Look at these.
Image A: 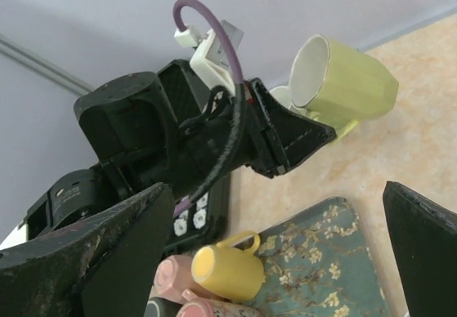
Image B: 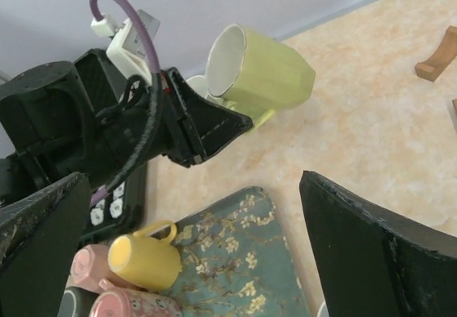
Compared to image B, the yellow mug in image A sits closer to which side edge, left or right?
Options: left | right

right

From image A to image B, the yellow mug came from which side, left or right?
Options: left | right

right

